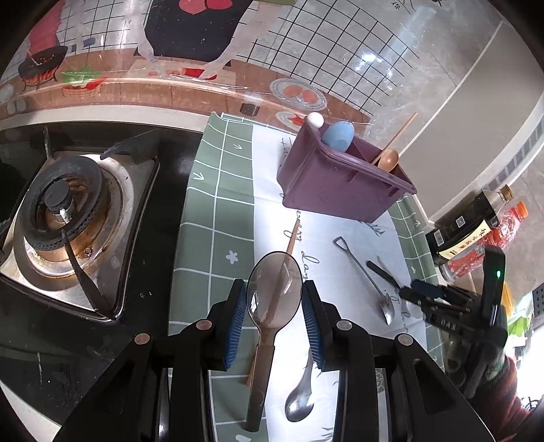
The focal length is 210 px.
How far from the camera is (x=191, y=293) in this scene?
17.0 cm

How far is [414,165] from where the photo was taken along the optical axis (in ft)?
1.363

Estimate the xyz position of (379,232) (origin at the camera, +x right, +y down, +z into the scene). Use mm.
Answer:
(193, 5, 346)

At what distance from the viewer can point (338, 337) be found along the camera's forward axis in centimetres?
7.2

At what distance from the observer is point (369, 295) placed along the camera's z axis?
10.29 inches

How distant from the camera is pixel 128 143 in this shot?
0.560ft

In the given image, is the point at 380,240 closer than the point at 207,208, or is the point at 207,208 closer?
the point at 207,208

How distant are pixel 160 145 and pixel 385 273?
1.280 feet

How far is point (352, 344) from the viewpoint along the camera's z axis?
6.4cm

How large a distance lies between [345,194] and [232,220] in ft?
0.509

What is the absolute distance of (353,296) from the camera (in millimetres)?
249

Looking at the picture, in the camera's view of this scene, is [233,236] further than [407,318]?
No

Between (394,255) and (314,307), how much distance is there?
12.53 inches

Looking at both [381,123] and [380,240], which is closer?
[380,240]

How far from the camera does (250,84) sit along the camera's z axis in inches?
12.13

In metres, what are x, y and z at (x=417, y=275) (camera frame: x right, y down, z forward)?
(0.288, 0.091, 0.337)

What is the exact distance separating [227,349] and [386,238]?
360 mm

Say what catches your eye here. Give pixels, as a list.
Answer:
- clear-bowled spoon [274,295]
- gas burner [65,211]
- red-labelled bottle [490,241]
